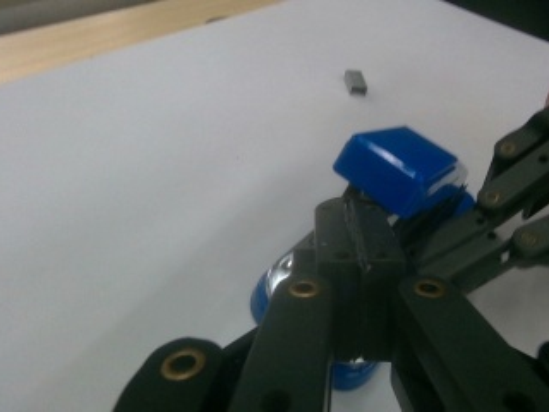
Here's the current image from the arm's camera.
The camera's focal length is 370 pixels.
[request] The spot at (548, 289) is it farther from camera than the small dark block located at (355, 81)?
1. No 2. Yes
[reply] 1
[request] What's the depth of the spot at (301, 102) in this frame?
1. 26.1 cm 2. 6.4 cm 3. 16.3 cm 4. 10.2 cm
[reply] 1
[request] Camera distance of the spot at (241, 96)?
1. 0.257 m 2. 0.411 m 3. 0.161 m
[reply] 1
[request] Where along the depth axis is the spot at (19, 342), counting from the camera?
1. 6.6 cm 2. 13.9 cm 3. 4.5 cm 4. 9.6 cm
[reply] 2
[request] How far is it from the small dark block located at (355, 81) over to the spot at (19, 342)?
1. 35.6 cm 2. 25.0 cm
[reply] 2
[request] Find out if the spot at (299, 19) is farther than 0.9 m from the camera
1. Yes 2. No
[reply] 2
